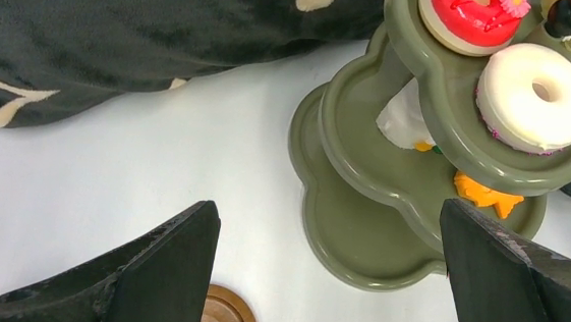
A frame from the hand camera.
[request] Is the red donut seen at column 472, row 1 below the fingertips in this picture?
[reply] No
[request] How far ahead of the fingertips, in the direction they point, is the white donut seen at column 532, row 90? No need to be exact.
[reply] 11 centimetres
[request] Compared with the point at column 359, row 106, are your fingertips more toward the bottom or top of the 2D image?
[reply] Bottom
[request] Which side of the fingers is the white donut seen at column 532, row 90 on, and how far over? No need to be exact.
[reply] Right by 12 centimetres
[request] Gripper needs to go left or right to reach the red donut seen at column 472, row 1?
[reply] Right
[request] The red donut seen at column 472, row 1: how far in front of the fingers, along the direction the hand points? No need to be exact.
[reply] 16 centimetres
